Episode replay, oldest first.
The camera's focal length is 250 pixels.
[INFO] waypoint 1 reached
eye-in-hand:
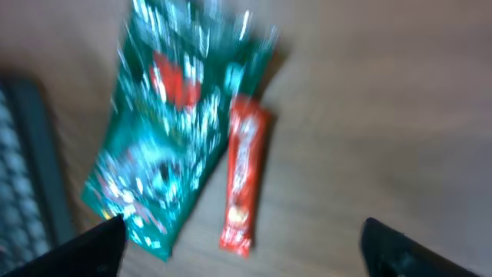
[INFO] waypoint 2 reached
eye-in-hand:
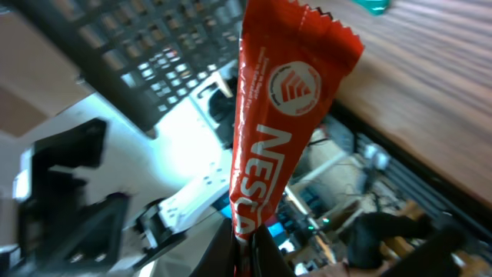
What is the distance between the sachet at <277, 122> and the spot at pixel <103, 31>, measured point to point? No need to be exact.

Approximately 31 cm.

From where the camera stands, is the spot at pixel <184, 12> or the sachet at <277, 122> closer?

The sachet at <277, 122>.

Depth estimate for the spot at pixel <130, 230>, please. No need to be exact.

Approximately 46 cm.

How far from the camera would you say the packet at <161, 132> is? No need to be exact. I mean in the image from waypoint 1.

Approximately 25 cm.

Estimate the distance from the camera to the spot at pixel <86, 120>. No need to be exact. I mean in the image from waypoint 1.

Approximately 32 cm.

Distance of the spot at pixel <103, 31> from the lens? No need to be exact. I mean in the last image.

Approximately 29 cm.

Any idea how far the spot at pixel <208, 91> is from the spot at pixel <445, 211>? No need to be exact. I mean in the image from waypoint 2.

Approximately 215 cm.

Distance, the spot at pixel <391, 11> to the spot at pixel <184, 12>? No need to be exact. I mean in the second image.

Approximately 24 cm.

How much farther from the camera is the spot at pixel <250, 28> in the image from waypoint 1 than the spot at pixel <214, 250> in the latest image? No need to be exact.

12 cm.

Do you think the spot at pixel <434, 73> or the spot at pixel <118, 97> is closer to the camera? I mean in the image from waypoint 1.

The spot at pixel <434, 73>.

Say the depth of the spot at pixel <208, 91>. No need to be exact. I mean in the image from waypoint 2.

Approximately 229 cm.

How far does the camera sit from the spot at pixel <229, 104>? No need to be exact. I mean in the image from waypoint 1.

Approximately 21 cm.

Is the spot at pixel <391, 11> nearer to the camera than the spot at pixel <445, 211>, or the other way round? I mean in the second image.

The spot at pixel <391, 11>.

